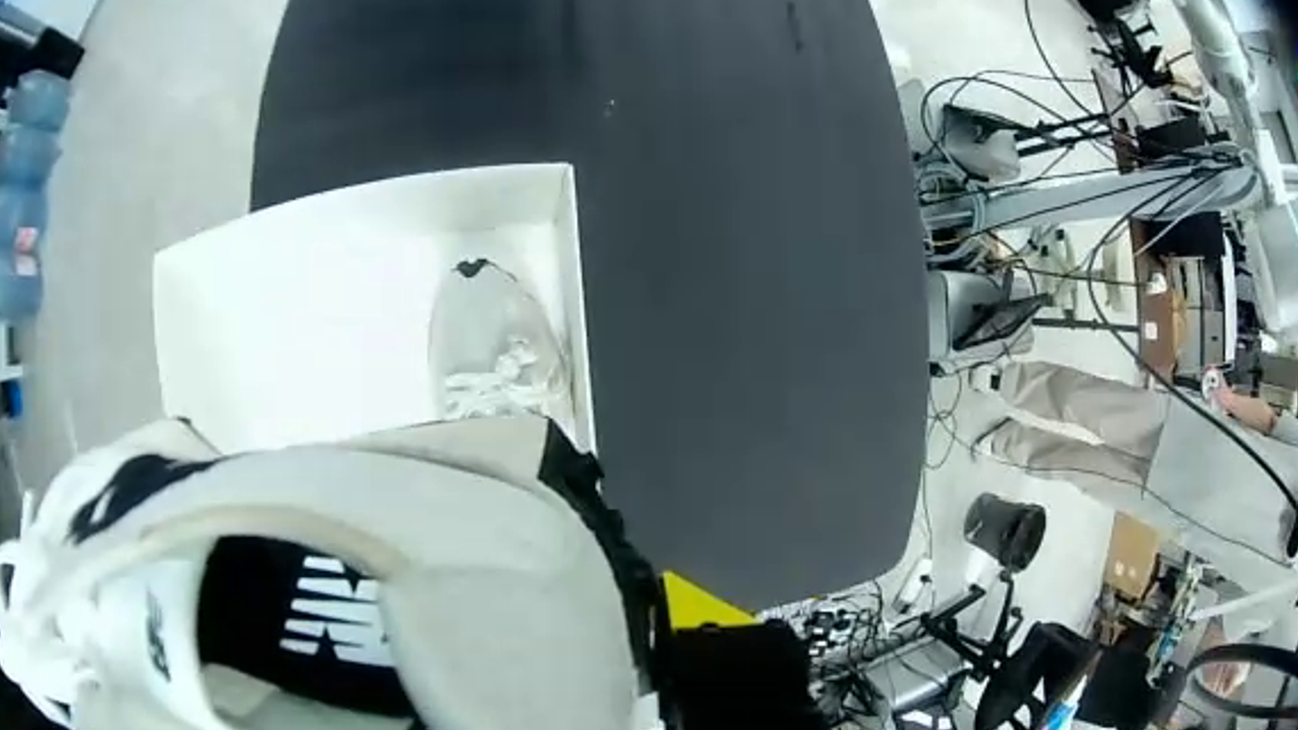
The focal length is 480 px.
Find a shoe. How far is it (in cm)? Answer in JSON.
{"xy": [496, 355], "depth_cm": 32.3}
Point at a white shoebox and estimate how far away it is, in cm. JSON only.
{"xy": [294, 310], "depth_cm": 35.3}
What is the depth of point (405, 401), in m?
0.39
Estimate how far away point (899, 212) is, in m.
0.43
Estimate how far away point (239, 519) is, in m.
0.07
